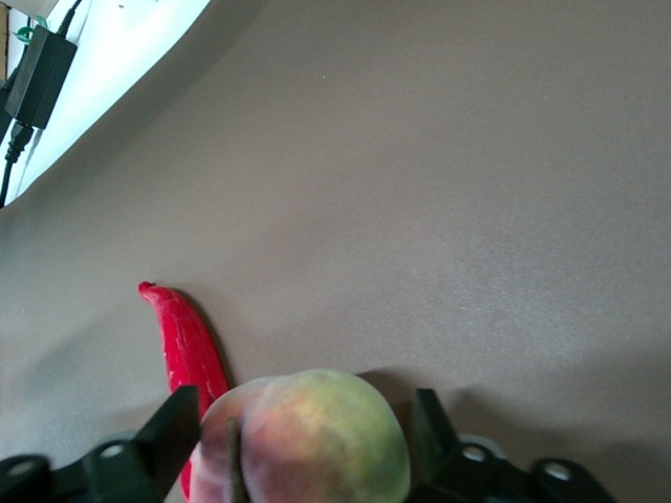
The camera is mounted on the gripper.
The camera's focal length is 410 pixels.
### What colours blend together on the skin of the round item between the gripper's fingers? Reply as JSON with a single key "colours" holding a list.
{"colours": ["red", "yellow", "green"]}

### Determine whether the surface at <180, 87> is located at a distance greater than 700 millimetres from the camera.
No

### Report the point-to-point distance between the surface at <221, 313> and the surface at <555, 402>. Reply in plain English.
Roughly 184 millimetres.

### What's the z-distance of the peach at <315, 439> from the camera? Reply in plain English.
I'd estimate 131 millimetres.

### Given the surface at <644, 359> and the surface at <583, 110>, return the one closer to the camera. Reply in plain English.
The surface at <644, 359> is closer.

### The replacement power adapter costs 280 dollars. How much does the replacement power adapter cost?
The replacement power adapter costs 280 dollars.

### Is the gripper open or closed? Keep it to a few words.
It is open.

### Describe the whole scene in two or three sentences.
A peach-like fruit sits at the bottom of the view between two black gripper fingers, with a red chili pepper beside it. They rest on a plain grey-beige surface. In the upper left corner, a black power adapter and its cables lie against a bright white area.

